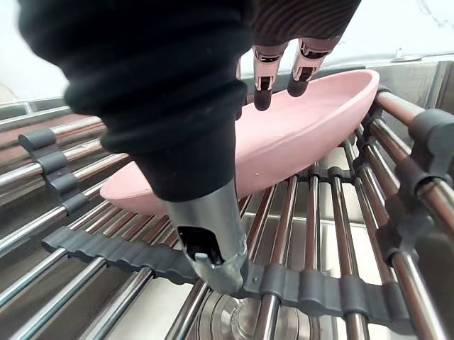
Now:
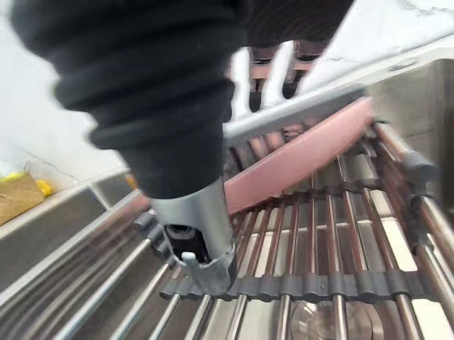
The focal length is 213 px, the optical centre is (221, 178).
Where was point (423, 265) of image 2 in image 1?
on the gripper
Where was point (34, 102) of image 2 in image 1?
out of view
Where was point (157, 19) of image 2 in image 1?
on the gripper
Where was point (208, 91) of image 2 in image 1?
on the gripper
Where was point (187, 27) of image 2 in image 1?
on the gripper
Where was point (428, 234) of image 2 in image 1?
on the gripper
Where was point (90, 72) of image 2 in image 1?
on the gripper
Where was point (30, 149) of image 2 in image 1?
out of view
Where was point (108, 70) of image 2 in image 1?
on the gripper
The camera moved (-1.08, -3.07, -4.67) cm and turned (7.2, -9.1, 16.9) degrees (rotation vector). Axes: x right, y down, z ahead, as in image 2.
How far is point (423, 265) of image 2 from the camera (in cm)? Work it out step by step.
Match in image 1: it moves with the camera, so can't triangulate
Depth by eye ≈ 6.6 cm
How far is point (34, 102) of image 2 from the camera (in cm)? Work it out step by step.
Match in image 1: out of view, so can't triangulate
Depth by eye ≈ 63.9 cm
